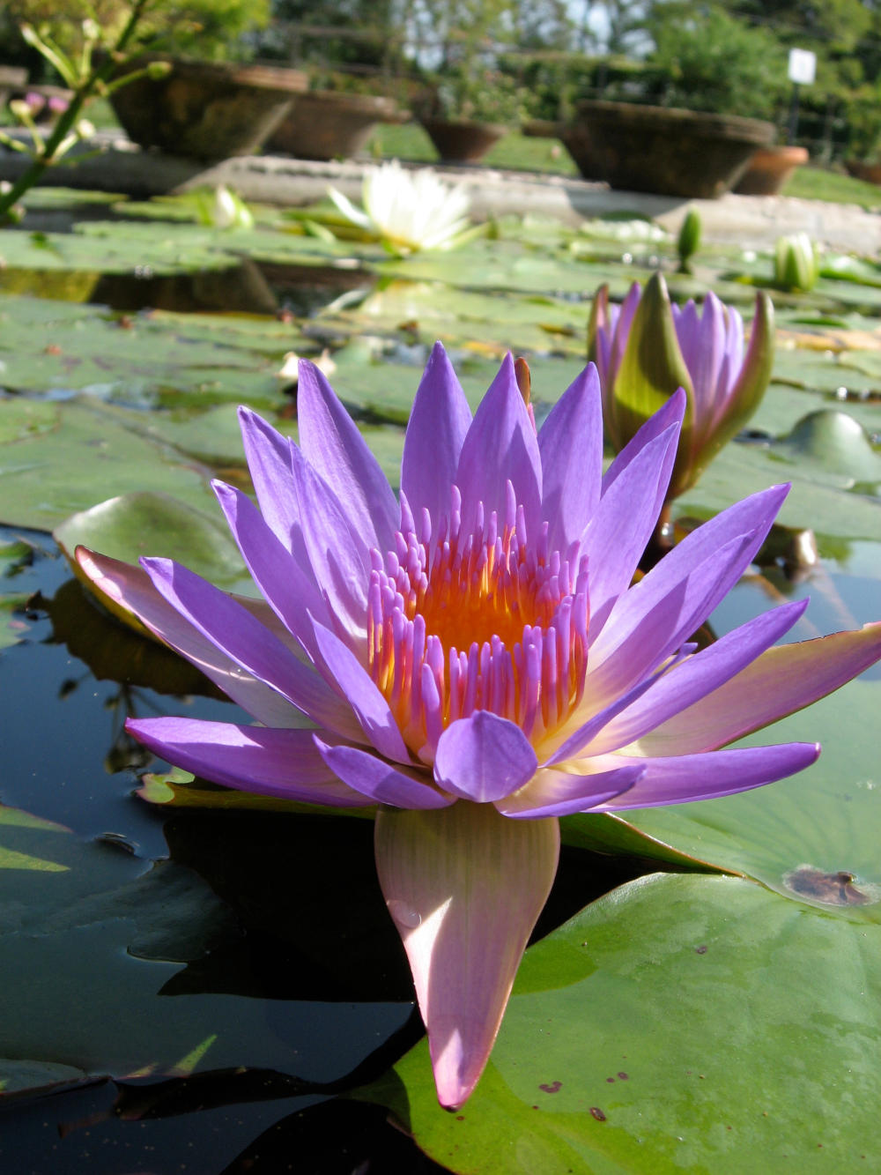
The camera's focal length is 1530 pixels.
Q1. Based on this photo, what's the distance between the pale green sepal at pixel [464, 920] and the orange stamen cluster at pixel [478, 628] (mm)? Answer in JSON.
A1. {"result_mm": 53}

Q2. What is the direct line distance between point [728, 948] and point [52, 923] (mm)? Answer in JSON.
A2. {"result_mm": 119}

Q3. The orange stamen cluster is how far from the camera (mm)? Answer in JSON.
A3. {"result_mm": 278}

Q4. Can you tell how far the pale green sepal at pixel [464, 920] is from the camera (mm)? Answer in JSON.
A4. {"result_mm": 259}

